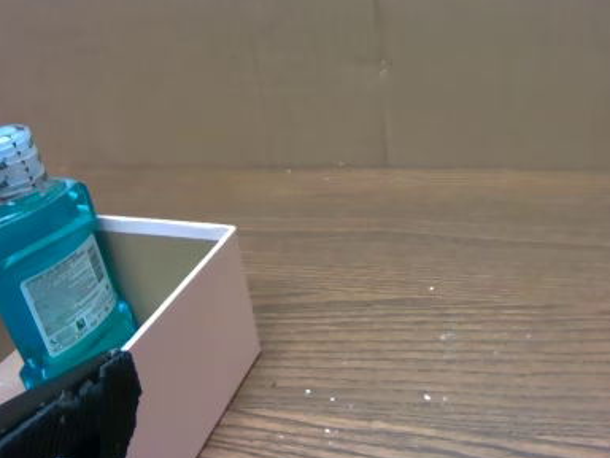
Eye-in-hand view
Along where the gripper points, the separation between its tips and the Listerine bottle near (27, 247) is 17 cm.
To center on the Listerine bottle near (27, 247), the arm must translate left.
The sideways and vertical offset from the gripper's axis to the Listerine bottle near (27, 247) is 20 cm left and 8 cm down.
